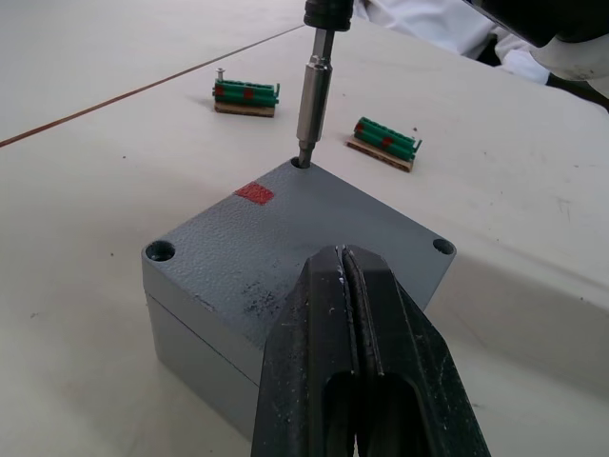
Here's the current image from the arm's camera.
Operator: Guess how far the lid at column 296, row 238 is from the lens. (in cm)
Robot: Estimated at 12.0 centimeters.
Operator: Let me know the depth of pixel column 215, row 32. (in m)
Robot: About 0.385 meters from the camera.
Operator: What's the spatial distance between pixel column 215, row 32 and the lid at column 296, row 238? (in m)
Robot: About 0.346 meters apart.
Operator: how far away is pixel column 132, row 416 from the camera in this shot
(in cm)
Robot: It's 12.3 centimeters away.
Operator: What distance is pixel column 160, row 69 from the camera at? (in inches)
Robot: Approximately 11.9 inches.
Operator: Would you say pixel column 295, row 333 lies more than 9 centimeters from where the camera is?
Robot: no
